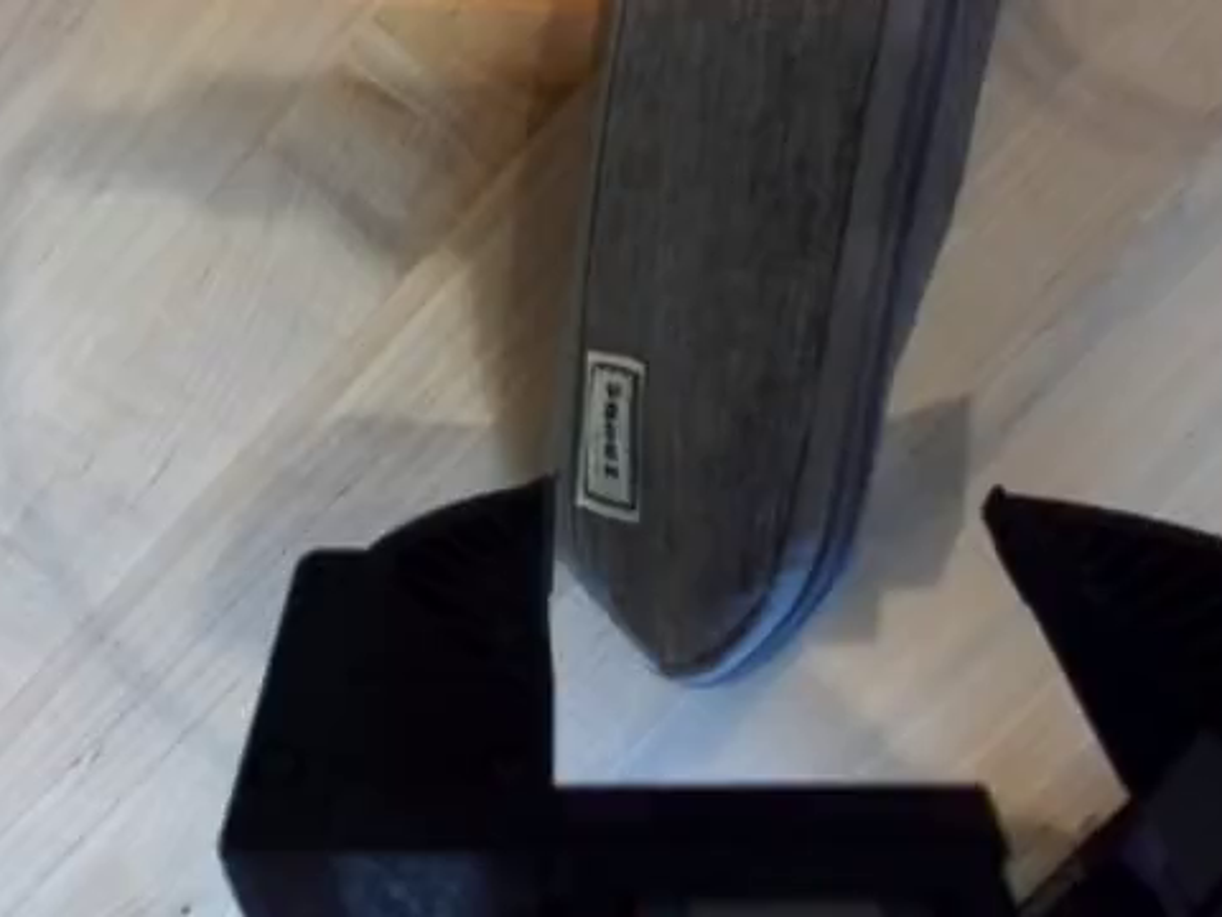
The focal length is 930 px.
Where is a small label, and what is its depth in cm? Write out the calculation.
Location: (609, 462)
Endpoints: (607, 514), (617, 357)
Apparent size = √((617 − 607)² + (514 − 357)²) = 157 px
True size ≈ 3.6 cm
Depth = focal length × true size ÷ apparent size = 930 × 3.6 ÷ 157 = 21.3 cm
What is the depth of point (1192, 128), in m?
0.26
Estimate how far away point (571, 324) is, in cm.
22.6
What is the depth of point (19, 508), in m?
0.24
